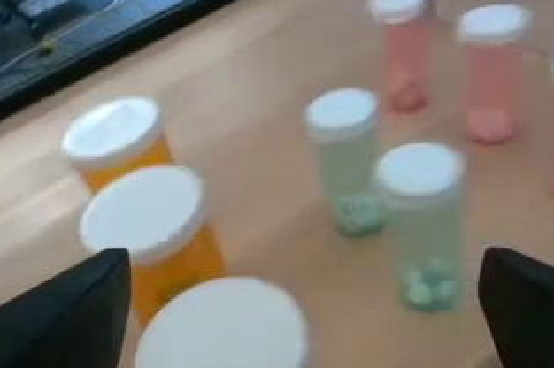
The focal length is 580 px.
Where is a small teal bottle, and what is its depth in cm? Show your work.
Position in the image: (418, 167)
Endpoints: (390, 227), (461, 227)
Apparent size = 461 - 390 = 71 px
Actual size ≈ 2.3 cm
Distance from the camera = focal length · actual size / apparent size = 580 · 2.3 / 71 = 18.8 cm
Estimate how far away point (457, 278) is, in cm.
21.3
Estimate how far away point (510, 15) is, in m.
0.246
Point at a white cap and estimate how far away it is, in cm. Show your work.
Position in the image: (225, 340)
Endpoints: (135, 360), (307, 360)
Apparent size = 307 - 135 = 172 px
Actual size ≈ 4.3 cm
Distance from the camera = focal length · actual size / apparent size = 580 · 4.3 / 172 = 14.5 cm
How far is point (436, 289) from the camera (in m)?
0.211
